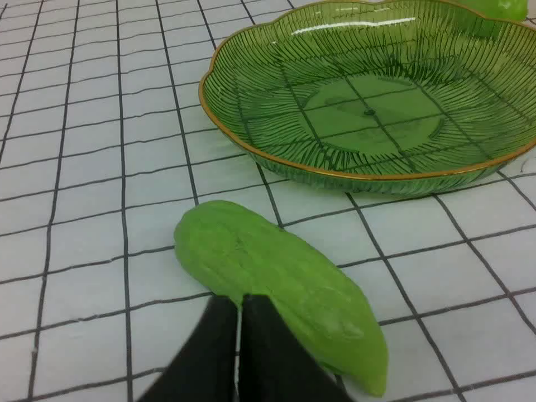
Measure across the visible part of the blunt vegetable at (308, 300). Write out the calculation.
Actual size: about 12.4 cm
Edge pixels: (184, 216), (387, 353)
Size in the image = sqrt((387 - 184)^2 + (353 - 216)^2) = 245 px
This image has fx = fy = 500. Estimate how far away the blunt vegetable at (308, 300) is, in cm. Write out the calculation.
Distance = focal length * actual size / size in the image = 500 * 12.4 / 245 = 25.3 cm
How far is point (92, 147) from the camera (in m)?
0.39
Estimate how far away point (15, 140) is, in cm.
40.7
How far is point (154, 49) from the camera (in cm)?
50.4
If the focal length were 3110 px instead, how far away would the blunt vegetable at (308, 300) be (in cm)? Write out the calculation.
Distance = focal length * actual size / size in the image = 3110 * 12.4 / 245 = 157.4 cm
